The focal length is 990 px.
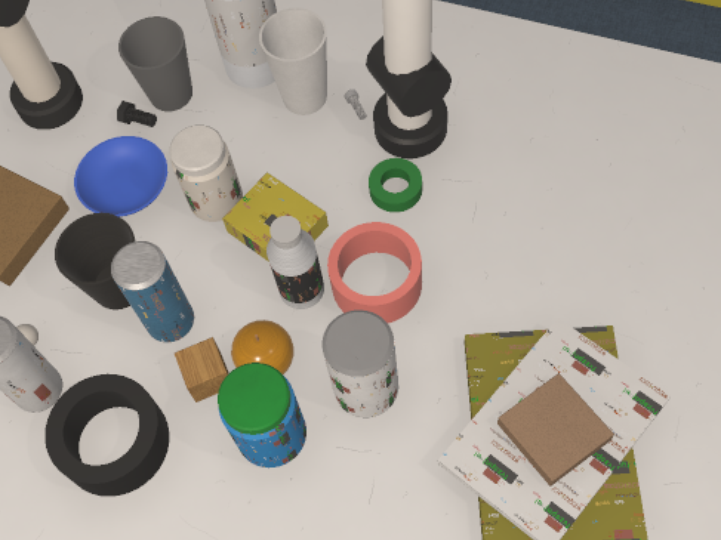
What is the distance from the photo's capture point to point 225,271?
107.9 cm

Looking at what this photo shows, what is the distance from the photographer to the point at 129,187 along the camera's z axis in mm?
1134

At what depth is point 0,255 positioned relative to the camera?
1075 mm

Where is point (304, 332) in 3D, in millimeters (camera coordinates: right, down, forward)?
(-59, 66, 1039)

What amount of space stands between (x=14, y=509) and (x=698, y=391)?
27.11 inches

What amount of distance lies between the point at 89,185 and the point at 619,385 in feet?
2.047

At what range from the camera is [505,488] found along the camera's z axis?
2.996 ft

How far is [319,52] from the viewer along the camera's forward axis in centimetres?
107.4

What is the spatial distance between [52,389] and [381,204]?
15.77 inches

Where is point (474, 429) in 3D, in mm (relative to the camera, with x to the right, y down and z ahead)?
(109, 153, 941)

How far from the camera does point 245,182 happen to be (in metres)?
1.130

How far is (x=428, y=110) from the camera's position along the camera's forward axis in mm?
1067

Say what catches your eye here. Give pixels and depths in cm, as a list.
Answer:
- bolt (135,114): 116.2 cm
- box (554,429): 91.5 cm
- bottle (295,264): 96.7 cm

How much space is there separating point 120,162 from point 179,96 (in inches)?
4.09

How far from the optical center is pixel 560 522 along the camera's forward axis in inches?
35.25
